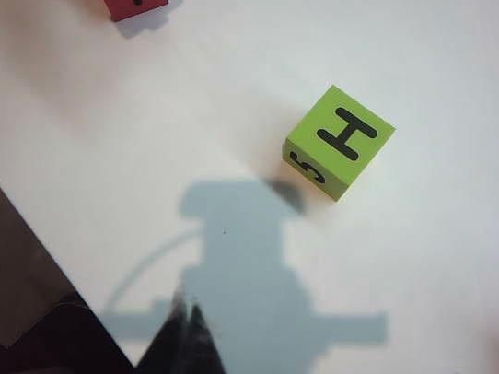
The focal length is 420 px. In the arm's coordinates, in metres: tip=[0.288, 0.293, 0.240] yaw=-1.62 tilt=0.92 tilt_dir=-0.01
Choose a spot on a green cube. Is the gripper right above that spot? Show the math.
Green cube: at (340, 142)
Spot straight below the gripper: (233, 313)
Offset right in the picture ≈ 0.071 m
Offset up in the picture ≈ 0.106 m
Picture right, in the arm's axes = (cos(yaw), sin(yaw)) = (cos(-1.62), sin(-1.62)) = (-0.049, -0.999)
Picture up, in the arm's axes = (-sin(yaw), cos(yaw)) = (0.999, -0.049)
Move = offset right × picture right + offset up × picture up = 0.071 × (-0.049, -0.999) + 0.106 × (0.999, -0.049) = (0.102, -0.076) m
Target = tip + move = (0.288, 0.293) + (0.102, -0.076) = (0.390, 0.217) m
Distance to move = √(0.102² + (-0.076)²) = 0.127 m
Lined up (within 0.02 m)? 0.127 ≥ 0.02, so no
